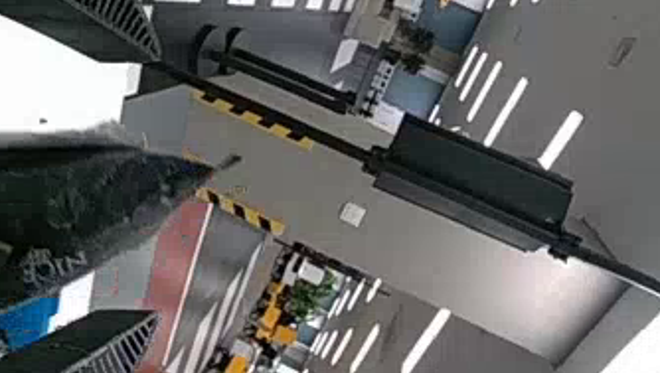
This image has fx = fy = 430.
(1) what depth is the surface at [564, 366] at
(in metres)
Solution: 2.537 metres.
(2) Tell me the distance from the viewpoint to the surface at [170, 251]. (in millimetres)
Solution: 3489 millimetres.
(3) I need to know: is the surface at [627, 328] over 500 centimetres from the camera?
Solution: No.
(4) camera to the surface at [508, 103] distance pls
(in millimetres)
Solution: 6034 millimetres.
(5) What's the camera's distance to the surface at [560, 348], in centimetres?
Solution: 251.1 centimetres.
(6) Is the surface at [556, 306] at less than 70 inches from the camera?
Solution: No.
